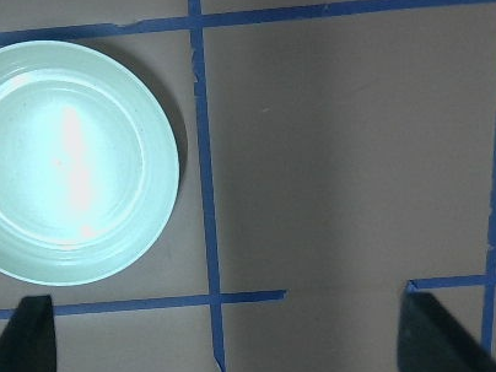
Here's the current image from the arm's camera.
left or right from the fingertips to the plate at (53, 163) ... Left.
jaw tips to the plate at (53, 163) forward along the gripper's axis ... 31 cm.
